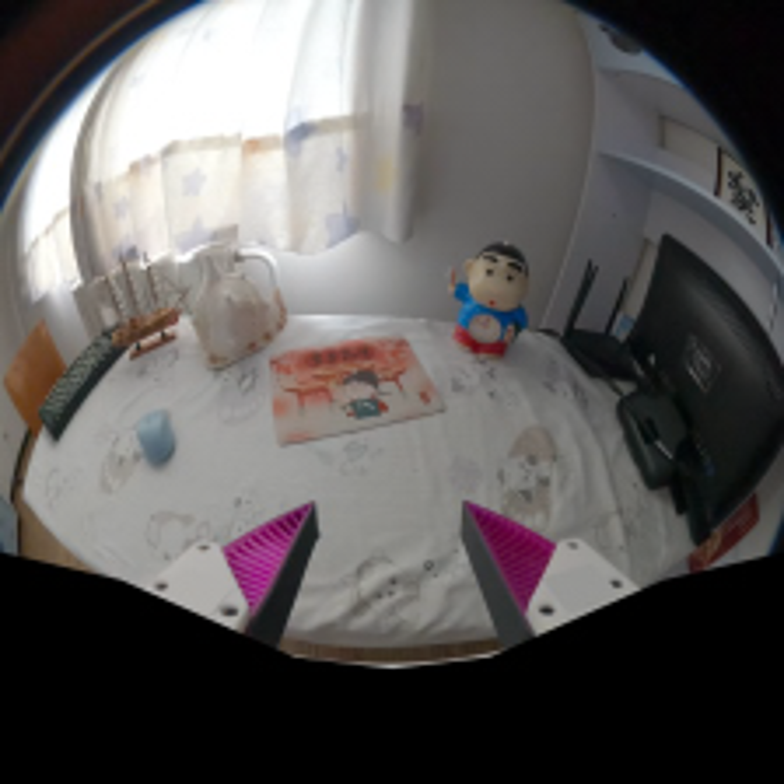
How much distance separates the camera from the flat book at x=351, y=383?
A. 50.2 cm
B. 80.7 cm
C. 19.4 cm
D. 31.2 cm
A
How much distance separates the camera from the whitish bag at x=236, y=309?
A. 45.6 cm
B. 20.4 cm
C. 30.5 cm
A
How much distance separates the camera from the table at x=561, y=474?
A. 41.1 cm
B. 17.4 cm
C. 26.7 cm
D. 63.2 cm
A
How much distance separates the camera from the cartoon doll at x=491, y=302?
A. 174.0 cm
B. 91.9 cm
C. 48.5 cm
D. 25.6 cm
C
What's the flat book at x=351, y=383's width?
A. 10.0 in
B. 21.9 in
A
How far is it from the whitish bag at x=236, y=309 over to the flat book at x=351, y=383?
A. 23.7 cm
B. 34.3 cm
A
